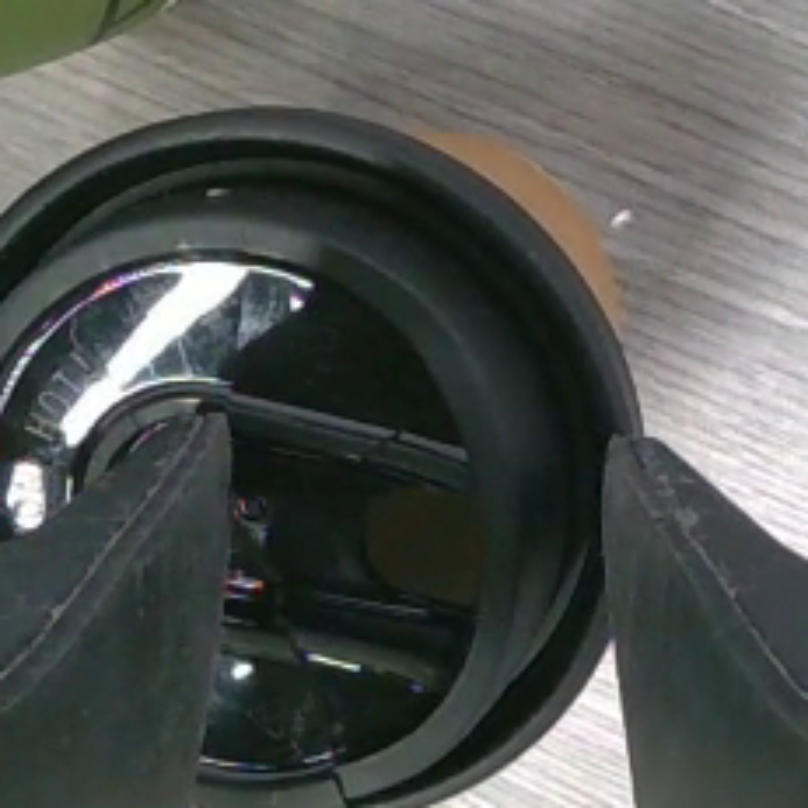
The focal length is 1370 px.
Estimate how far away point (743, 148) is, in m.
0.232
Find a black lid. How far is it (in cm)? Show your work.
Pixel: (309, 274)
Edges: (35, 192), (565, 701)
Size in the image = sqrt((565 - 35)**2 + (701 - 192)**2) = 735 px
Actual size ~ 8.5 cm
Distance = focal length * actual size / size in the image = 1370 * 8.5 / 735 = 15.8 cm
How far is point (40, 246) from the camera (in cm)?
16.1
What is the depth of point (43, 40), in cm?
19.2
